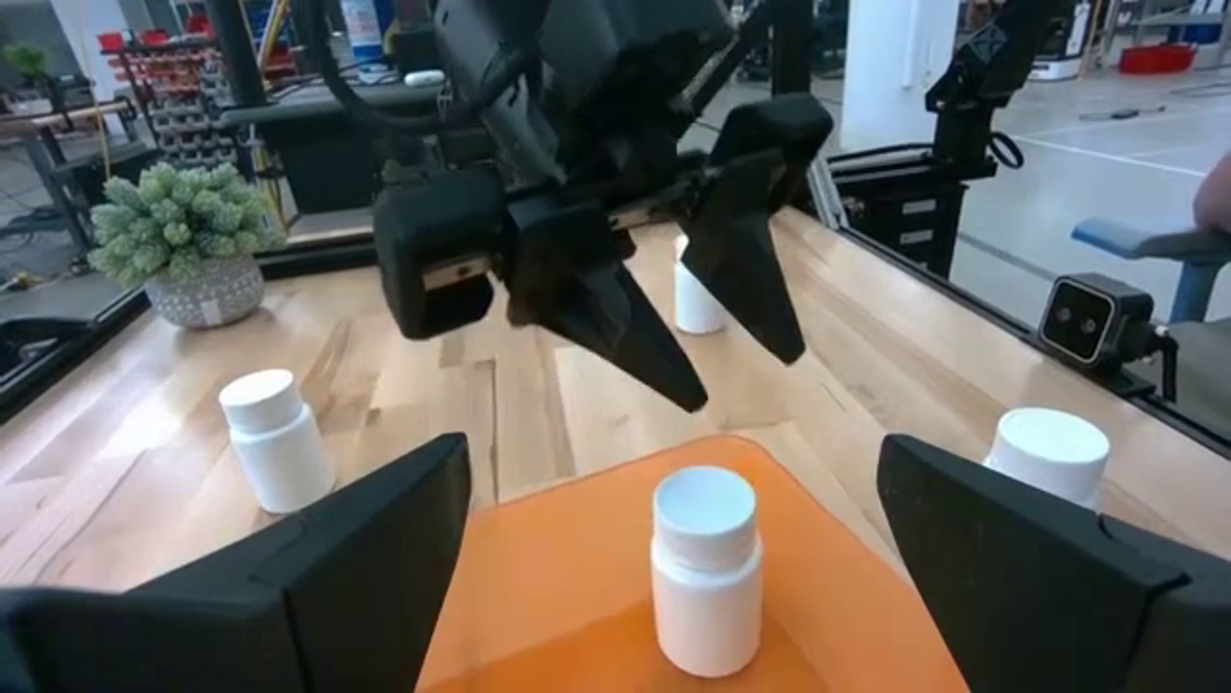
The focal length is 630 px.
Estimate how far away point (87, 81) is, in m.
3.435
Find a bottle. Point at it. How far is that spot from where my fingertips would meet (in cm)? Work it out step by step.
Where the fingertips would meet: pixel (678, 462), depth ≈ 11.0 cm
Bottle: pixel (704, 572), depth ≈ 21.7 cm
Ahead = object depth - fingertip depth = 21.7 - 11.0 = 10.7 cm
Right of the fingertips ≈ 1.9 cm
Down from the fingertips ≈ 5.7 cm
Distance = √(ahead² + right² + down²) = √(10.7² + 1.9² + 5.7²) = 12.3 cm
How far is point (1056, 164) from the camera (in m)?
2.401
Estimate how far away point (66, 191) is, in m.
3.302
